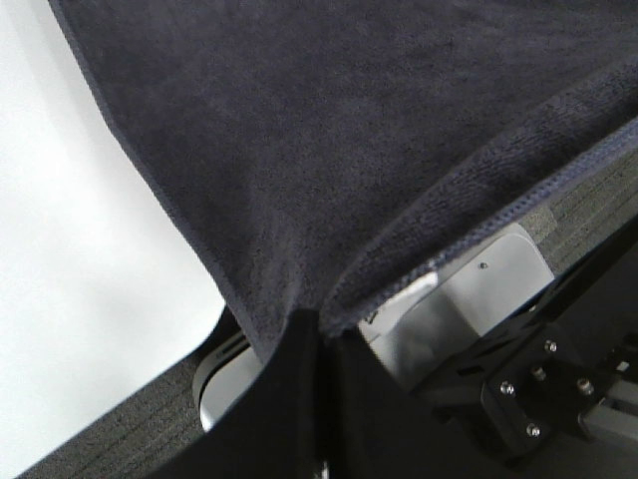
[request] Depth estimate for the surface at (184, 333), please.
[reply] 33.0 cm
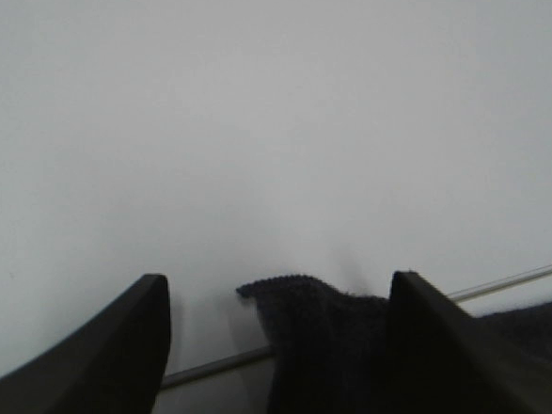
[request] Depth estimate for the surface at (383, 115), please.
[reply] 22.6 cm
